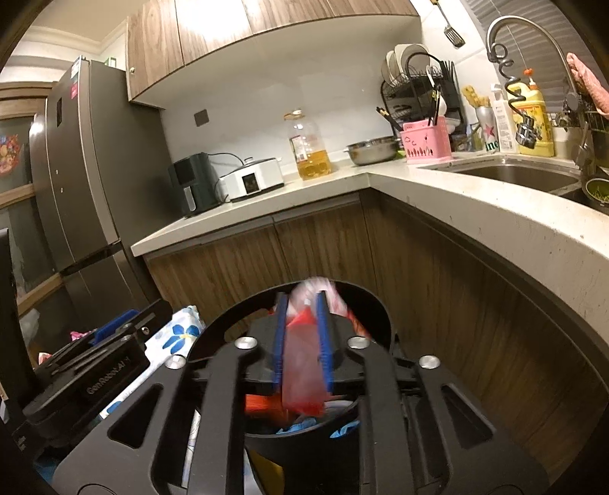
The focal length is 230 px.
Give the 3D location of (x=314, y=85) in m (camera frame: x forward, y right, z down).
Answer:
(1.079, 0.074, -0.875)

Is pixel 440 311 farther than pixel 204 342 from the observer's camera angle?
Yes

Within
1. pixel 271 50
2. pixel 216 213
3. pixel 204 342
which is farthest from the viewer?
pixel 271 50

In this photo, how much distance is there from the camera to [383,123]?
1.132 m

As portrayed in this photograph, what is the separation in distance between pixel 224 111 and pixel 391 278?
4.023 feet

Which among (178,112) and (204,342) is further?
(178,112)

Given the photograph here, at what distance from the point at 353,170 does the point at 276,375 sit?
2.982 feet

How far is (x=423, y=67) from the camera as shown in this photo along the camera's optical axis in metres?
0.696

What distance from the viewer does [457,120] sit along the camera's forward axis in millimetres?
731

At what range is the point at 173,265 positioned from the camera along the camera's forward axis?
840mm

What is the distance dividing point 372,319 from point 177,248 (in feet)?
2.624

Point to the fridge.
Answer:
[88,182]

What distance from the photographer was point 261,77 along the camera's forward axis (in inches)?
41.99

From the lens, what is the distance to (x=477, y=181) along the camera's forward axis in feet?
0.838

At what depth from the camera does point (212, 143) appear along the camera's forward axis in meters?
1.195

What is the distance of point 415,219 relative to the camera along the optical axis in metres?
0.458

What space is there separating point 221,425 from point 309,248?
75.2 centimetres

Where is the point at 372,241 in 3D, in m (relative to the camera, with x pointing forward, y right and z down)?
(0.775, 0.243, -0.001)

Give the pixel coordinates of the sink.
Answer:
[513, 175]
